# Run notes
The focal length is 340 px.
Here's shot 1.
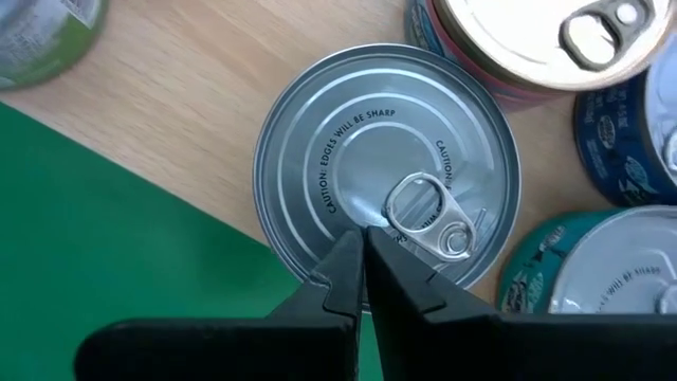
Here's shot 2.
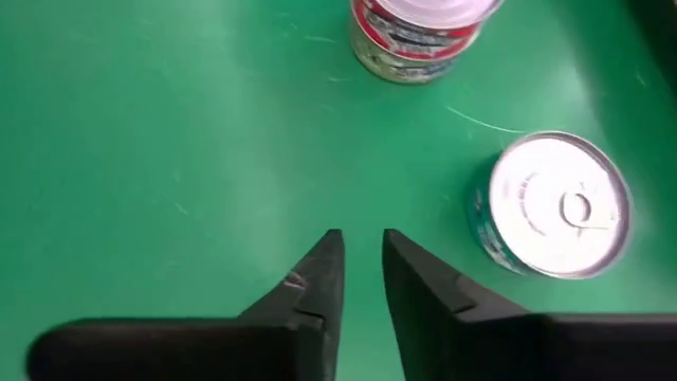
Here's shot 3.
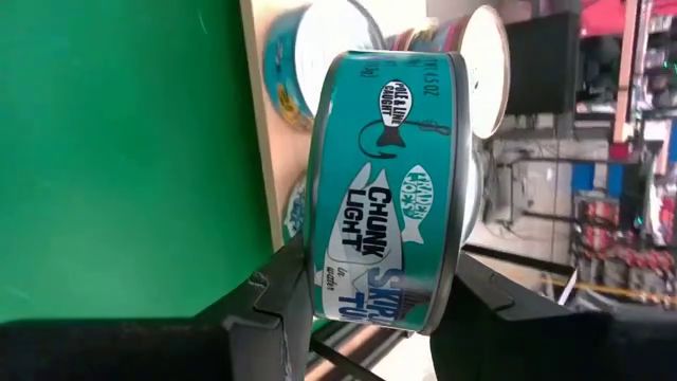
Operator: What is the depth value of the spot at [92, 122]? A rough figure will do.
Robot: Roughly 19 cm
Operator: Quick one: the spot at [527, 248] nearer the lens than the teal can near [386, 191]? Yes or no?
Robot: No
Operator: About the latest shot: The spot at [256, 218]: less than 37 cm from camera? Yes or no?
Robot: Yes
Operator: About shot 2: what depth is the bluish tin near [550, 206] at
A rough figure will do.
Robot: Roughly 20 cm
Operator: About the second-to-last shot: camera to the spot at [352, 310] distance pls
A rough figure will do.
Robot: Roughly 20 cm
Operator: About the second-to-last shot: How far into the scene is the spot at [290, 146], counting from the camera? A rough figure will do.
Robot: Roughly 22 cm
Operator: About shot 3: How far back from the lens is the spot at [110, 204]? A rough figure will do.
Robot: Roughly 20 cm
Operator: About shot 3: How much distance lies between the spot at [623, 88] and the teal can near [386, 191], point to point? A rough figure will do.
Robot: Roughly 272 cm
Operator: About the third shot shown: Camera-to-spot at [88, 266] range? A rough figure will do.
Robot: Roughly 19 cm
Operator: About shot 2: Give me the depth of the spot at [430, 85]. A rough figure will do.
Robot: Roughly 24 cm
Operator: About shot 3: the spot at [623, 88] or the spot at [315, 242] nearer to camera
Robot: The spot at [315, 242]
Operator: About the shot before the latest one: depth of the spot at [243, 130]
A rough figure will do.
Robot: Roughly 22 cm
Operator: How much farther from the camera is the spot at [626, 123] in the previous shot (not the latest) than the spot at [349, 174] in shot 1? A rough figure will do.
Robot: 13 cm
